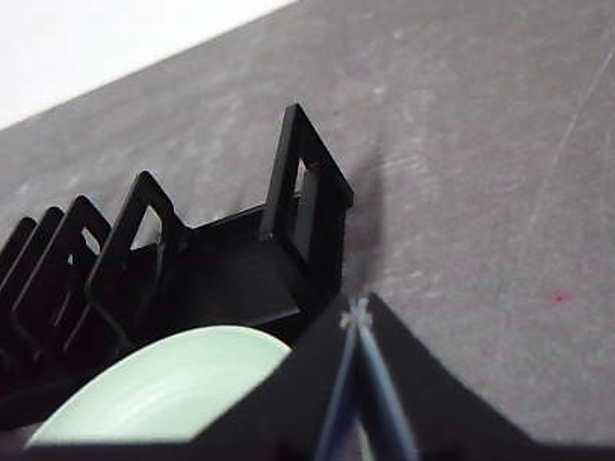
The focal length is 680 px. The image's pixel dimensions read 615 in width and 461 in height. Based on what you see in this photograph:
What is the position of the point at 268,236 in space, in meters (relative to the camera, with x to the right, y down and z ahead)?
(-0.018, 0.003, 0.324)

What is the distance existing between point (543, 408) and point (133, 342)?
0.224m

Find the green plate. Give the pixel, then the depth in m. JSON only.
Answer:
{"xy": [166, 390], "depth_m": 0.339}

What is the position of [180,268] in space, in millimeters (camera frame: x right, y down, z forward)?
(-83, 25, 461)

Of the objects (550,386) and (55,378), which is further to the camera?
(55,378)

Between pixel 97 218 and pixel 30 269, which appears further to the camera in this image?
pixel 97 218

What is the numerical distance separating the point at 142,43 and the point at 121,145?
199 mm

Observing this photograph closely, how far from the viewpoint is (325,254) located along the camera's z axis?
38.4 cm

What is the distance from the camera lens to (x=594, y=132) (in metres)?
0.375

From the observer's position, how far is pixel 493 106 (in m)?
0.440

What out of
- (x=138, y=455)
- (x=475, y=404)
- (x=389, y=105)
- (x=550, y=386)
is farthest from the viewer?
(x=389, y=105)

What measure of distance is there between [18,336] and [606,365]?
1.047 feet

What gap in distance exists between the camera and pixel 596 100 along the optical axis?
1.289 feet

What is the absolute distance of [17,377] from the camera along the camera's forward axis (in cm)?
42.4

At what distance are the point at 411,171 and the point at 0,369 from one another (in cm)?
27.2

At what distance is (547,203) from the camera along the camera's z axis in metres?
0.355

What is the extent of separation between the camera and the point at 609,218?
12.89 inches

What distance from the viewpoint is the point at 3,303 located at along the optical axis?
411 millimetres
